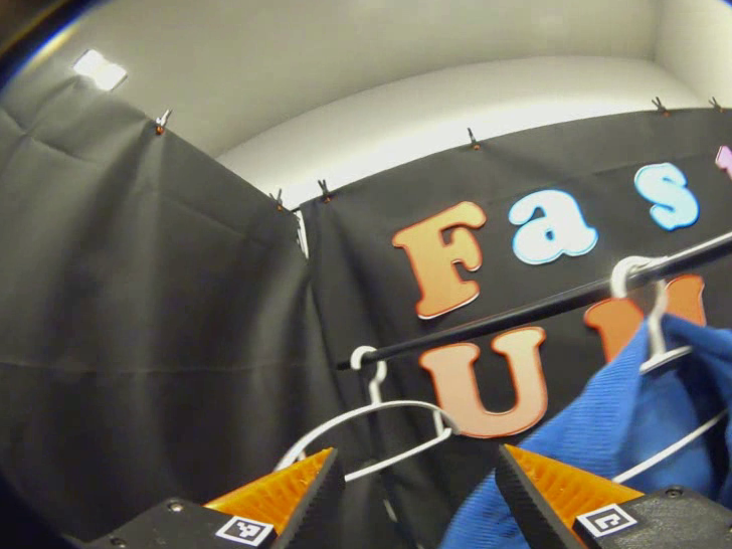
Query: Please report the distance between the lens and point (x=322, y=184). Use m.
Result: 1.160m.
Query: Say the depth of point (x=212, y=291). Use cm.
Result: 67.0cm.
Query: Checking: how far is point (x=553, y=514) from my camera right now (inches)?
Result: 2.3in.
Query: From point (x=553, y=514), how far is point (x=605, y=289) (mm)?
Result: 211mm.
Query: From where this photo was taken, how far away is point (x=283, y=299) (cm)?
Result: 88.7cm.
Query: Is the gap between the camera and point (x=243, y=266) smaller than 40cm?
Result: No.
